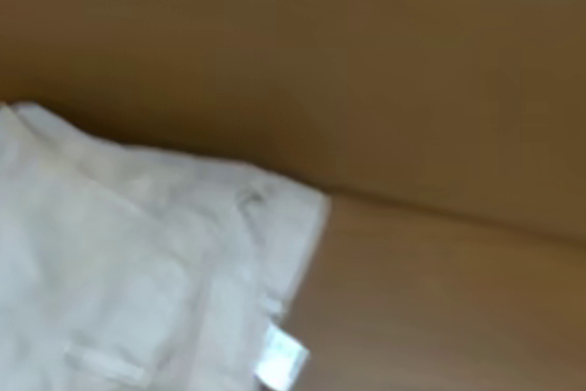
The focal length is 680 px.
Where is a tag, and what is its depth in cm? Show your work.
Pixel: (286, 352)
Edges: (267, 385), (291, 336)
Apparent size = √((291 - 267)² + (385 - 336)²) = 55 px
Physical size ≈ 3.8 cm
Distance = focal length × physical size / apparent size = 680 × 3.8 / 55 = 47.0 cm
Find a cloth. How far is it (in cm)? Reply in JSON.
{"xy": [27, 348], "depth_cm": 40.0}
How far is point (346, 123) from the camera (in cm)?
50.9
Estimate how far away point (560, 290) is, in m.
0.62
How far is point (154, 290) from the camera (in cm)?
42.3
